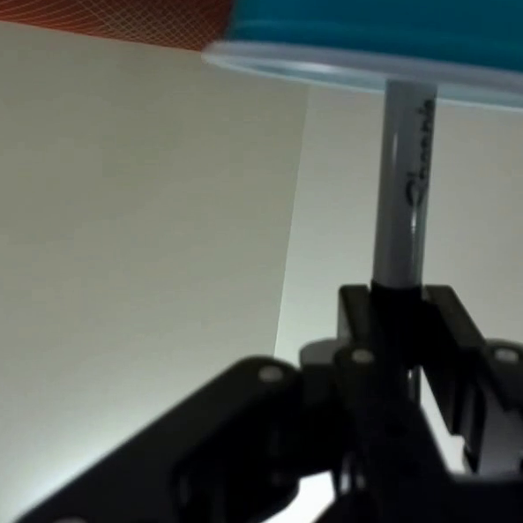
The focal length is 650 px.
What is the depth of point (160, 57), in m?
1.314
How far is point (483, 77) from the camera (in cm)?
10.3
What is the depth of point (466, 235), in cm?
130.6
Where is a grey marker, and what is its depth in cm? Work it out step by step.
Location: (403, 188)
Opposite edges: (379, 183), (427, 187)
Size in the image = √((427 − 379)² + (187 − 183)²) = 48 px
Physical size ≈ 1.1 cm
Distance from the camera = focal length × physical size / size in the image = 650 × 1.1 / 48 = 14.9 cm
